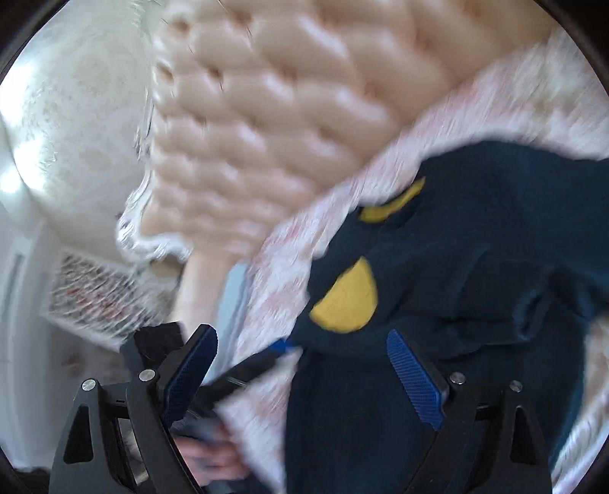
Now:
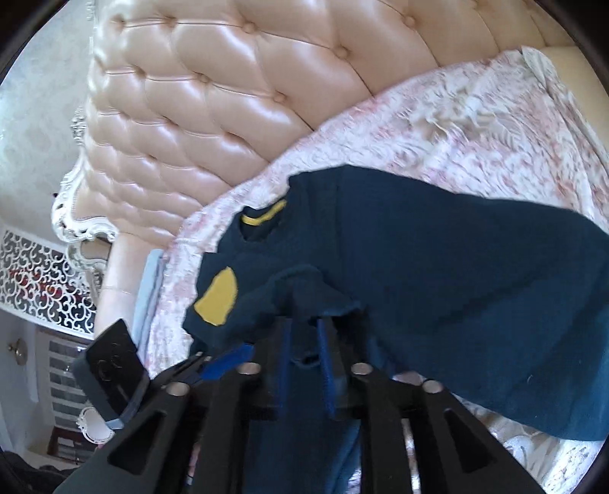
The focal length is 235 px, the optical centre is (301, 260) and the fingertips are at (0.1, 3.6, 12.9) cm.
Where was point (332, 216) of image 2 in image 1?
[494, 187]
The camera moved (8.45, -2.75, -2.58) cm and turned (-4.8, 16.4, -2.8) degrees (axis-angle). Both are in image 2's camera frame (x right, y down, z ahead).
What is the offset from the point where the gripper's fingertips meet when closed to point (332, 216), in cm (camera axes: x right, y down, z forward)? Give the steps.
Same point in image 1: (494, 187)
Lens distortion: too large to triangulate
Depth by eye ≈ 18.7 cm
Right of the camera = (x - centre x) × depth / focal length = (332 - 301) × 18.7 / 235 = 2.5 cm
Down from the camera = (y - centre y) × depth / focal length = (216 - 260) × 18.7 / 235 = -3.5 cm
Offset = (right, down, depth) - fingertips = (2.5, -3.5, 18.7) - (0.1, 3.6, 12.9) = (2.4, -7.1, 5.8) cm
Between the fingers? no
